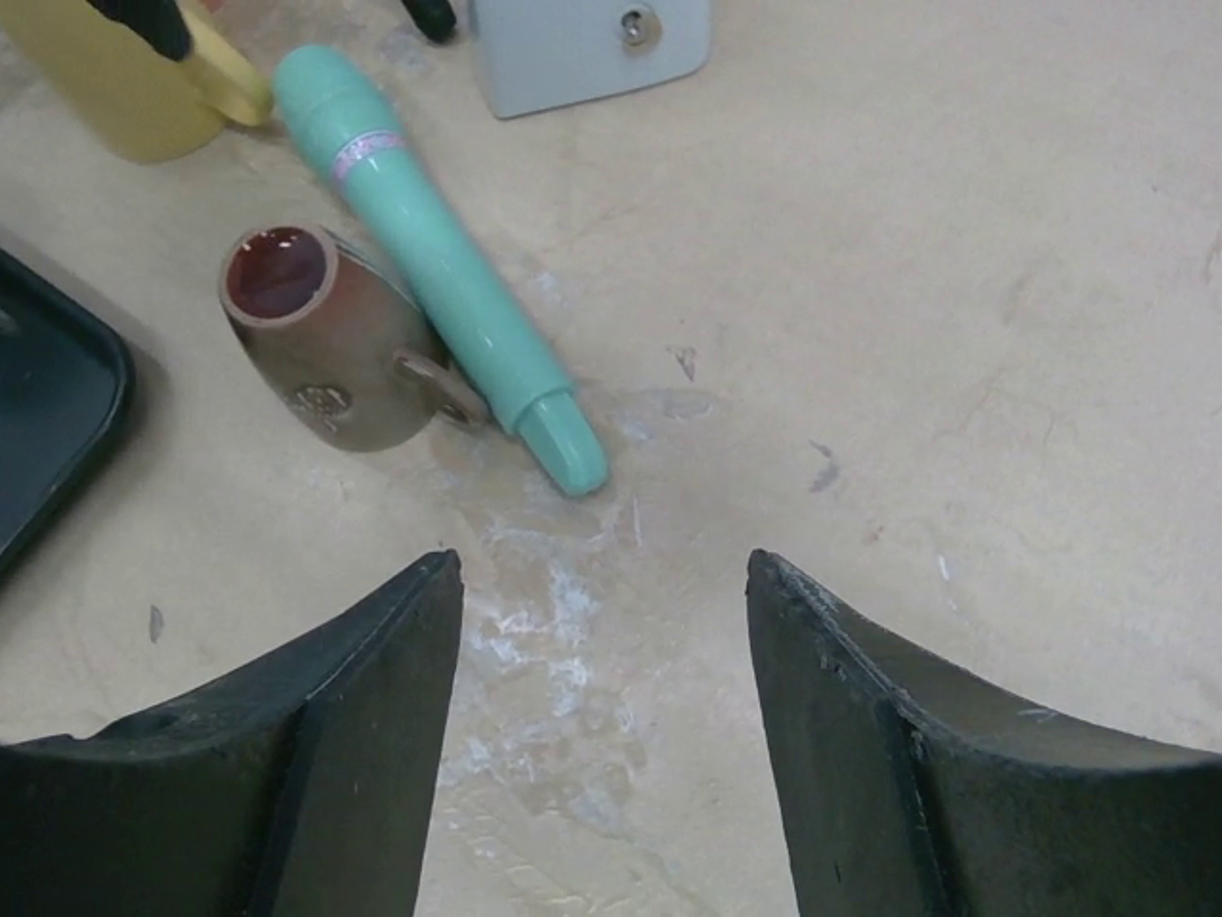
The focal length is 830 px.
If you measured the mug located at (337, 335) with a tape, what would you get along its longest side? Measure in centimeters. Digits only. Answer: 9.7
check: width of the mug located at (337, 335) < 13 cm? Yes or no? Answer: yes
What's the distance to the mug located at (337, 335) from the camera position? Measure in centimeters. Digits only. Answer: 27.7
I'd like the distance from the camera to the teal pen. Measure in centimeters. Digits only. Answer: 34.5
